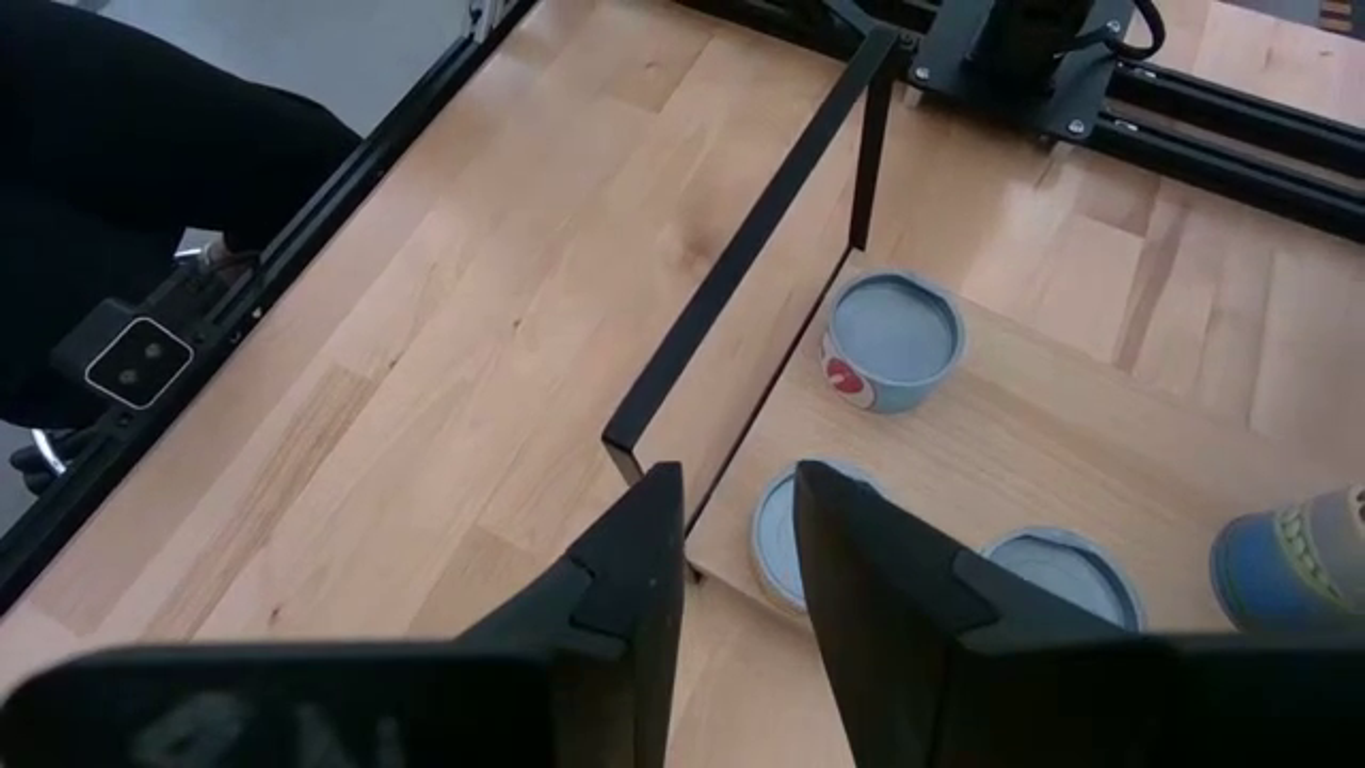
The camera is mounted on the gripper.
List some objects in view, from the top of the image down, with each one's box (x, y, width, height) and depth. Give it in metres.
1. black metal frame: [0, 0, 535, 612], 0.356 m
2. light wooden board: [0, 0, 1365, 764], 0.383 m
3. black metal frame: [601, 21, 310, 461], 0.253 m
4. blue-gray round cup: [821, 271, 145, 143], 0.332 m
5. light wooden board: [687, 301, 663, 330], 0.341 m
6. blue-gray round cup: [751, 459, 134, 155], 0.284 m
7. blue patterned cup: [1211, 486, 154, 145], 0.269 m
8. blue-gray round cup: [981, 527, 164, 104], 0.262 m

